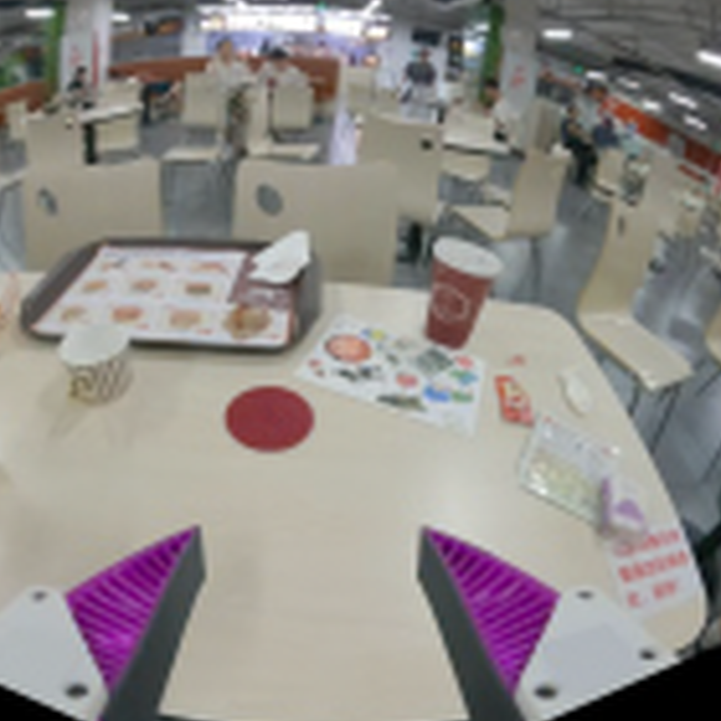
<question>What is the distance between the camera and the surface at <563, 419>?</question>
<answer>Approximately 51.5 cm.</answer>
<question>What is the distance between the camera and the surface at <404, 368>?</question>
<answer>Approximately 55.0 cm.</answer>
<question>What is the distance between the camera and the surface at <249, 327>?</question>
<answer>Approximately 55.8 cm.</answer>
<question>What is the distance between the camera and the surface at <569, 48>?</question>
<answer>Approximately 547.5 cm.</answer>
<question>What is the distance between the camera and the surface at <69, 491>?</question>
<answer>Approximately 33.2 cm.</answer>
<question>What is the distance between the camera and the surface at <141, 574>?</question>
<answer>Approximately 10.4 cm.</answer>
